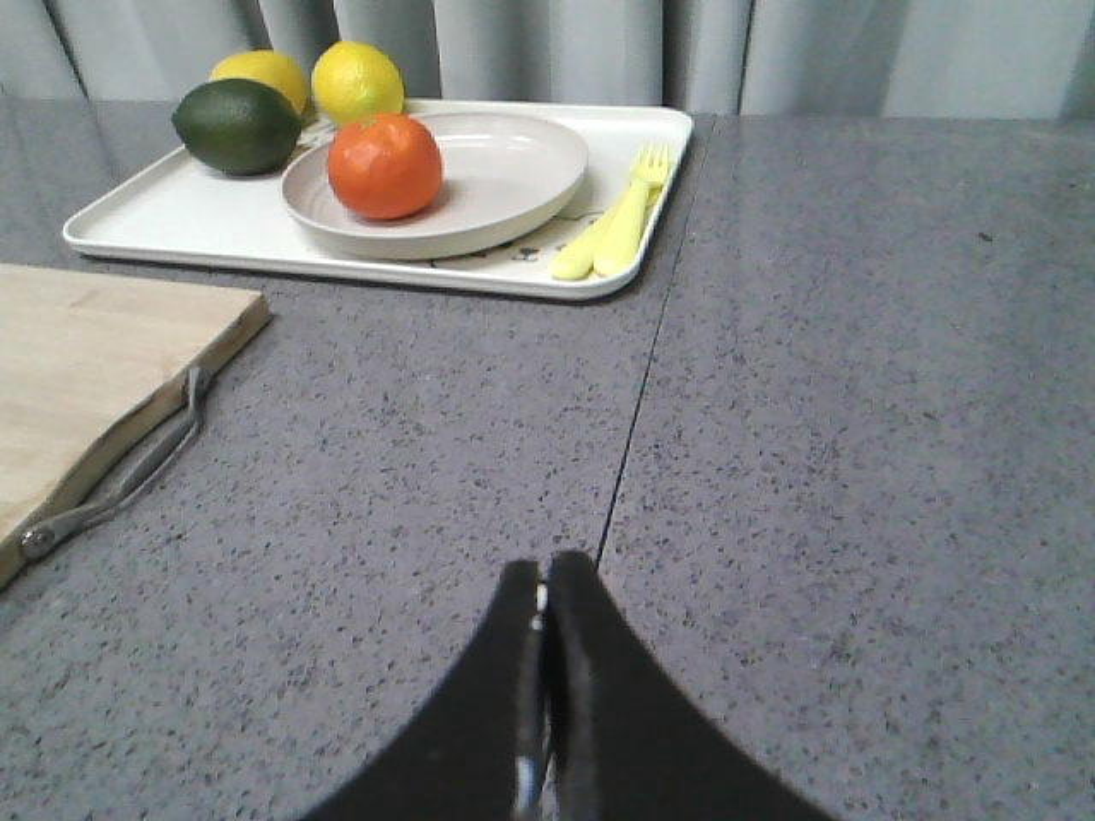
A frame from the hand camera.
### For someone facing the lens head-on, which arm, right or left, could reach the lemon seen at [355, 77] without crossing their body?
Right.

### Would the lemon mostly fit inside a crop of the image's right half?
No.

